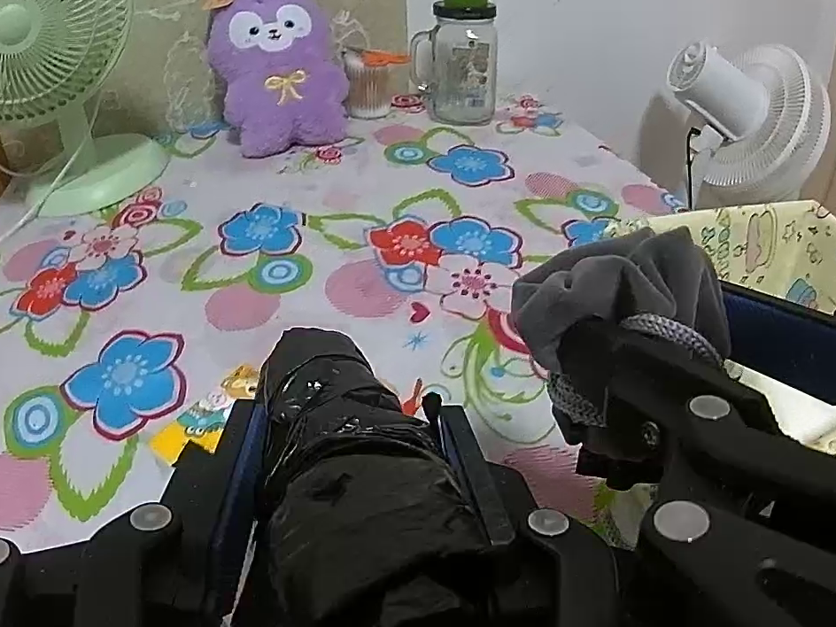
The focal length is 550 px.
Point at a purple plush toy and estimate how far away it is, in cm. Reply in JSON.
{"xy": [285, 94], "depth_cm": 54.9}
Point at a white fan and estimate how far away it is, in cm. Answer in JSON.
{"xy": [762, 105], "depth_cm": 62.0}
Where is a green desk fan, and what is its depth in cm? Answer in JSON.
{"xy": [19, 2], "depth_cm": 34.7}
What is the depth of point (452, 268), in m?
0.39
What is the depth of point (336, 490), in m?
0.07
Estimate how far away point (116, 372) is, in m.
0.33
